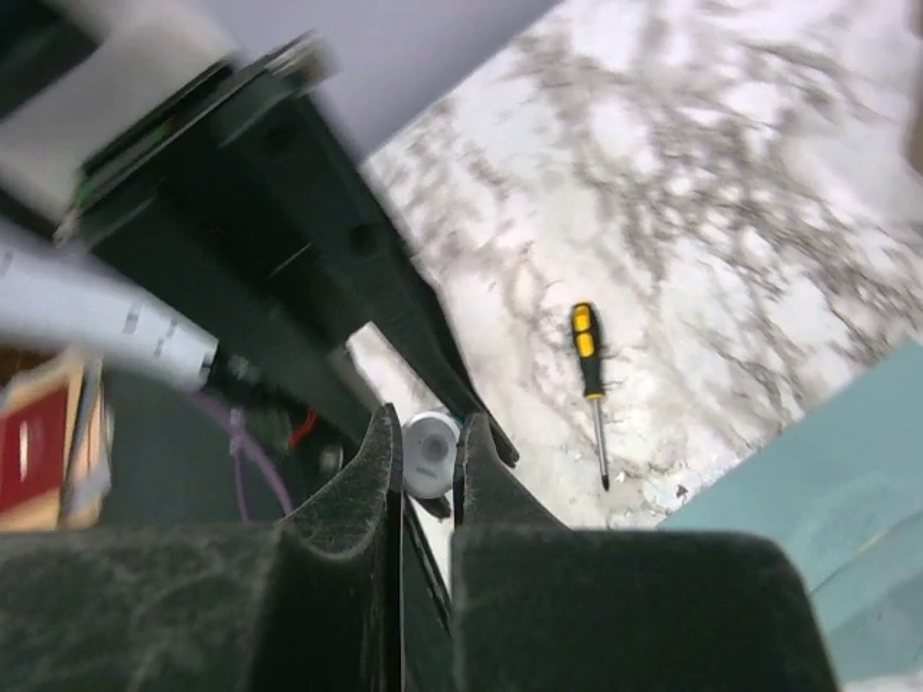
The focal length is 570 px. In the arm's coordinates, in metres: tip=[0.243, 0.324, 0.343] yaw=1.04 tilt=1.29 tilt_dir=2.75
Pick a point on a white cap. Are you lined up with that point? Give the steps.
White cap: pixel (434, 426)
Where the gripper would land, going straight down: (659, 523)
Offset right in the picture ≈ 0.001 m
Offset up in the picture ≈ -0.002 m
Picture right, in the arm's axes = (cos(yaw), sin(yaw)) = (cos(1.04), sin(1.04)) = (0.506, 0.862)
Picture up, in the arm's axes = (-sin(yaw), cos(yaw)) = (-0.862, 0.506)
Move = offset right * picture right + offset up * picture up = 0.001 * (0.506, 0.862) + (-0.002) * (-0.862, 0.506) = (0.002, 0.000) m
New position = tip + move = (0.243, 0.324) + (0.002, 0.000) = (0.245, 0.324) m
Distance to move = sqrt(0.002^2 + 0.000^2) = 0.002 m
Lined up (within 0.02 m)? 0.002 < 0.02, so yes
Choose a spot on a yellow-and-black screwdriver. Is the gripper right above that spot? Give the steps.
Yellow-and-black screwdriver: pixel (584, 323)
Where the gripper would land, going straight down: (659, 523)
Offset right in the picture ≈ -0.034 m
Offset up in the picture ≈ 0.161 m
Picture right, in the arm's axes = (cos(yaw), sin(yaw)) = (cos(1.04), sin(1.04)) = (0.506, 0.862)
Picture up, in the arm's axes = (-sin(yaw), cos(yaw)) = (-0.862, 0.506)
Move = offset right * picture right + offset up * picture up = -0.034 * (0.506, 0.862) + 0.161 * (-0.862, 0.506) = (-0.156, 0.052) m
New position = tip + move = (0.243, 0.324) + (-0.156, 0.052) = (0.087, 0.376) m
Distance to move = sqrt((-0.156)^2 + 0.052^2) = 0.164 m
Lined up (within 0.02 m)? 0.164 >= 0.02, so no
